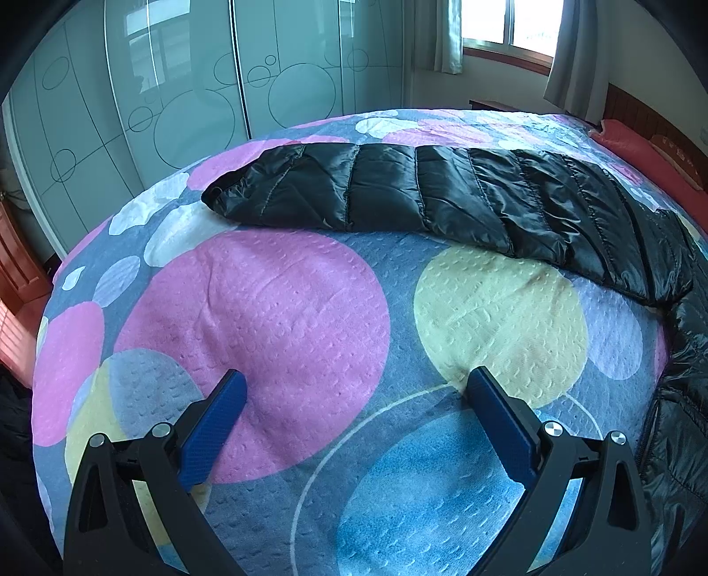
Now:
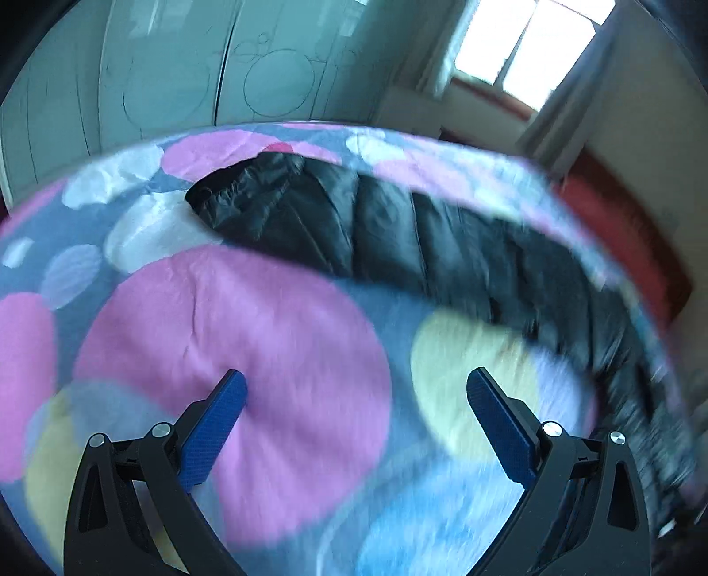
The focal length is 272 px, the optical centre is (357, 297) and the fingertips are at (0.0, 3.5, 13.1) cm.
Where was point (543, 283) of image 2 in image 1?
[574, 211]
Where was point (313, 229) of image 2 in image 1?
[311, 197]
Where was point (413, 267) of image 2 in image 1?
[411, 210]
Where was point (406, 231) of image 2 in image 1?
[405, 180]
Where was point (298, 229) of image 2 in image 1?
[297, 200]
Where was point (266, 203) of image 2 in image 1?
[269, 187]
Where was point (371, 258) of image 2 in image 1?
[367, 210]
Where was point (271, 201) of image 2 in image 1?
[274, 185]
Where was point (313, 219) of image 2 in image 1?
[310, 189]
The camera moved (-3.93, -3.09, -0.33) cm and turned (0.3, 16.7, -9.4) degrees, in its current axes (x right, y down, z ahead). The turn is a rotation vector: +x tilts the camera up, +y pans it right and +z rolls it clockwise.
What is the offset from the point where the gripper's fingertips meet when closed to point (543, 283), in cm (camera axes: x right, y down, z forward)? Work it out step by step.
Same point in image 1: (574, 211)
Lens distortion: too large to triangulate
Estimated depth ≈ 21.2 cm
Right of the camera ≈ 17.5 cm
Down from the camera ≈ -1.3 cm
From the fingertips = (right, down, depth) − fingertips = (17.5, -1.3, 21.2) − (0.0, 3.5, 13.1) = (17.5, -4.8, 8.1) cm
If I closed now, would that point be between the fingertips? no
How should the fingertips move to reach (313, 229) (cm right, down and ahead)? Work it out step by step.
Same point in image 1: (311, 197)
Lens distortion: small
Corrected for the turn = (311, 197) rotated by (-0.3, -16.7, 9.4) degrees = (243, 176)
Disparity in x = 243 − 313 = -70 px
Pixels from centre = 243 − 357 = -114 px
Depth = (focal length × move right − pixels from centre × move ahead) ÷ disparity = (272 × (-3.93) − (-114) × (-0.33)) ÷ (-70) = (-1068.96 − 37.62) ÷ (-70) = -1106.58 ÷ (-70) = 15.8 cm
Right of the camera = (x − centre x) × depth ÷ focal length = (313 − 357) × 15.8 ÷ 272 = -2.6 cm
Down from the camera = (y − centre y) × depth ÷ focal length = (229 − 297) × 15.8 ÷ 272 = -4.0 cm
From the fingertips = (right, down, depth) − fingertips = (-2.6, -4.0, 15.8) − (0.0, 3.5, 13.1) = (-2.6, -7.5, 2.7) cm
If I closed now, would that point be between the fingertips? no
